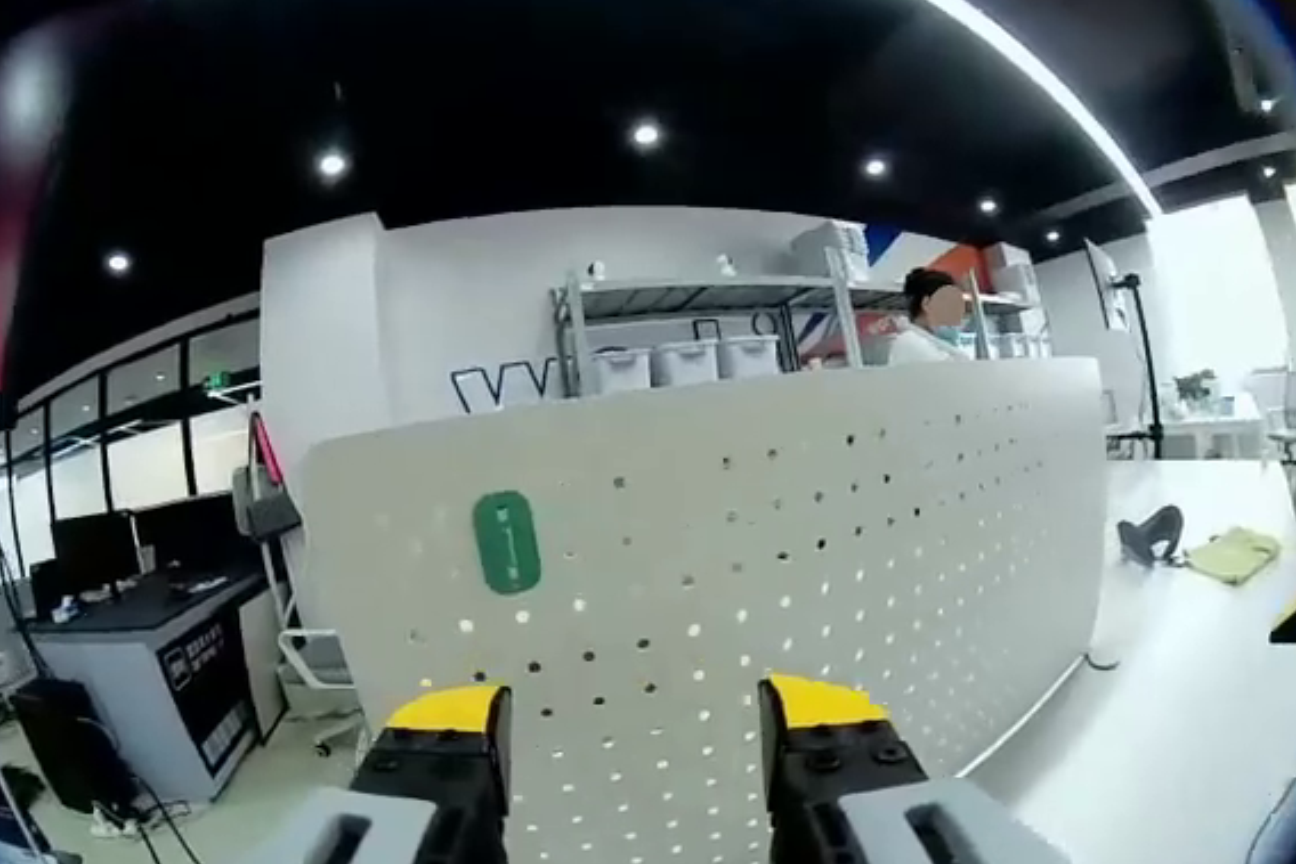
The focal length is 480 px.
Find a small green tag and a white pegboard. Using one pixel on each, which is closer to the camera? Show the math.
Small green tag: at (505, 530), depth ≈ 20.1 cm
White pegboard: at (884, 530), depth ≈ 25.0 cm
Compare the depths: 20.1 < 25.0
Closer to the camera: small green tag
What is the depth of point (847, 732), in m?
0.074
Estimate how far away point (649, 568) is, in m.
0.216
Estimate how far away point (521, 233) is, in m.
2.593
